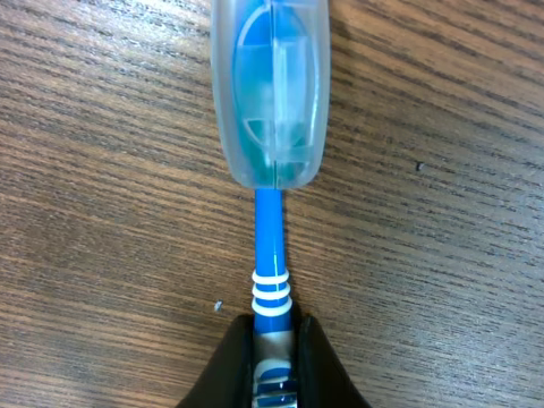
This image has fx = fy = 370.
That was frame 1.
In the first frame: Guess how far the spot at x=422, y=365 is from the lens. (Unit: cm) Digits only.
10.1

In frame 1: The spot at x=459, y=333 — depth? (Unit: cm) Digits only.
9.7

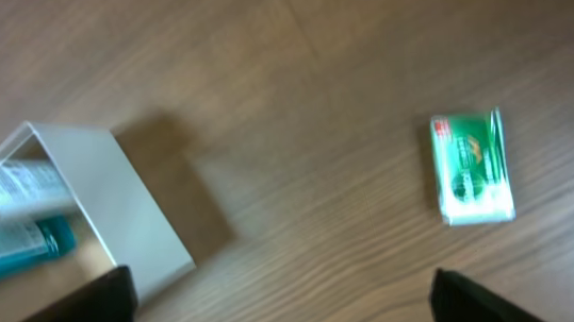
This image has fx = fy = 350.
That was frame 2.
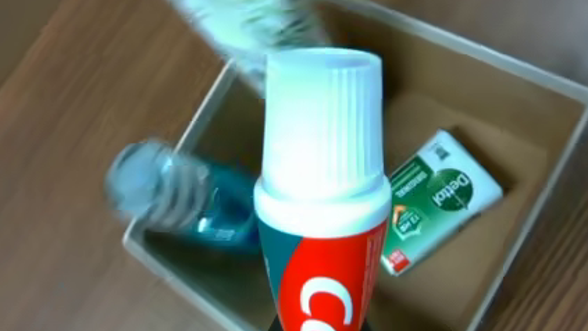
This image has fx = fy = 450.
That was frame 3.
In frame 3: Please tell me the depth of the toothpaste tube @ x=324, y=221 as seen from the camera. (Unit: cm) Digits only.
6.1

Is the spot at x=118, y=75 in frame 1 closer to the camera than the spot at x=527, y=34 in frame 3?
yes

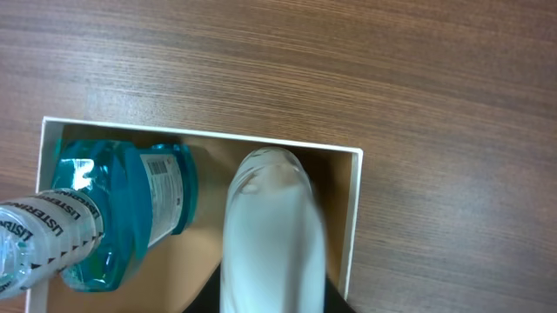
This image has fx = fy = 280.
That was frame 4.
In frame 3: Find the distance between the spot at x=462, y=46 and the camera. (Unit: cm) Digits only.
22.4

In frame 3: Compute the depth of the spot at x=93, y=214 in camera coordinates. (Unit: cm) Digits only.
40.9

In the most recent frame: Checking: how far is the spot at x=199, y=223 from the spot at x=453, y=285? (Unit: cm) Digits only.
25.0

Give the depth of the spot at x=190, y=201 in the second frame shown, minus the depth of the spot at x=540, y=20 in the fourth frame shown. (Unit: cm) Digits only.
12.8

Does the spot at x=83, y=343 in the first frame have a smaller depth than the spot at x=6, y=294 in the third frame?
yes

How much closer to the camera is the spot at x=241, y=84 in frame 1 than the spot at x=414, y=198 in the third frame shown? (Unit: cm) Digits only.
21.2

